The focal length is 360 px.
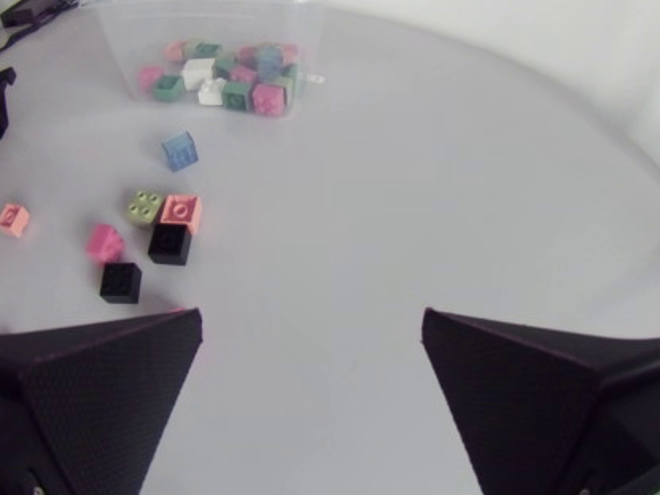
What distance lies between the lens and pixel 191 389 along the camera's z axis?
254 millimetres

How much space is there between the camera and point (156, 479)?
21.2 cm

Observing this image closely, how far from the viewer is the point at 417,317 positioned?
0.987 feet

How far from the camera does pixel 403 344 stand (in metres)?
0.288

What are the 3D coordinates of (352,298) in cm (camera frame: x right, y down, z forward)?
(1.9, 4.3, 30.5)

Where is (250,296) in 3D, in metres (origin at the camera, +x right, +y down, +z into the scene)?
(-0.067, 0.042, 0.298)

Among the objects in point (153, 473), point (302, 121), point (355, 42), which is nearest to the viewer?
point (153, 473)

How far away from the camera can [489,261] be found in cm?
33.5

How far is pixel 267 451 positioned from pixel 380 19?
0.701 m

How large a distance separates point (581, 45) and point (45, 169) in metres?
0.904

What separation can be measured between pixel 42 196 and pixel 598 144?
2.684 ft

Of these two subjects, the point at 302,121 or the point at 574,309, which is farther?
the point at 302,121

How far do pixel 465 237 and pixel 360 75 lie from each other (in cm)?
28.3

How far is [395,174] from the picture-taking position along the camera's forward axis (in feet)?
1.249

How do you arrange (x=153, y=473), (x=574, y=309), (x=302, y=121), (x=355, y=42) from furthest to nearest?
(x=355, y=42), (x=302, y=121), (x=574, y=309), (x=153, y=473)

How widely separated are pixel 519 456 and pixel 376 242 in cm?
28.3

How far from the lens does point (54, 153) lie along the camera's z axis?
14.26 inches

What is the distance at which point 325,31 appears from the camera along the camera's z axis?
0.545 m

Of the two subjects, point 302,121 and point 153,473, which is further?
point 302,121

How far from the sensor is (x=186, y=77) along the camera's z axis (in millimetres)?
369

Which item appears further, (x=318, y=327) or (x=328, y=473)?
(x=318, y=327)

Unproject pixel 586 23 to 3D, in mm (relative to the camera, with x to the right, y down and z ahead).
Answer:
(480, -400, 443)

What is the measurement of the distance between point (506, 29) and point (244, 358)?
686 millimetres
